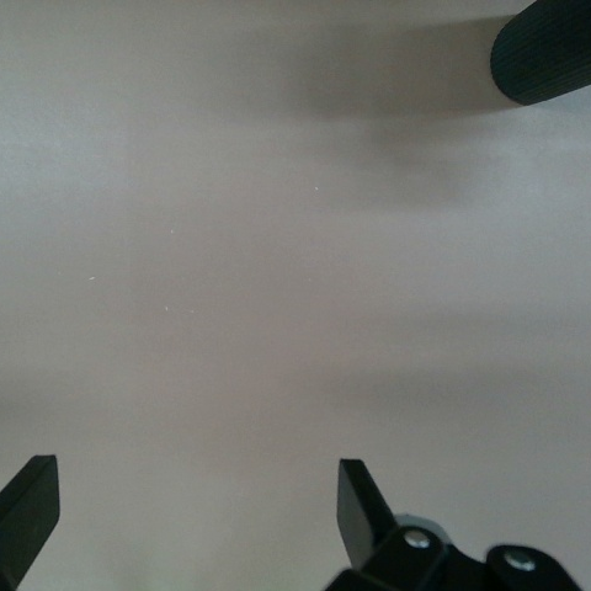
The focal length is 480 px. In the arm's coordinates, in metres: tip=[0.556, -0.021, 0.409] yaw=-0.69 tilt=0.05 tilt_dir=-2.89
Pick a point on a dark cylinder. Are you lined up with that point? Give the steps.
Dark cylinder: pixel (564, 46)
Going straight down, the gripper lands at: (231, 294)
Gap right in the image ≈ 0.279 m
Gap up in the image ≈ 0.225 m
Image right, in the arm's axes = (cos(yaw), sin(yaw)) = (cos(-0.69), sin(-0.69)) = (0.771, -0.637)
Image up, in the arm's axes = (-sin(yaw), cos(yaw)) = (0.637, 0.771)
Move = gap right × image right + gap up × image up = 0.279 × (0.771, -0.637) + 0.225 × (0.637, 0.771) = (0.358, -0.004) m
Target = tip + move = (0.556, -0.021) + (0.358, -0.004) = (0.914, -0.025) m
Distance to move = √(0.358² + (-0.004)²) = 0.358 m
Lined up (within 0.02 m)? 0.358 ≥ 0.02, so no
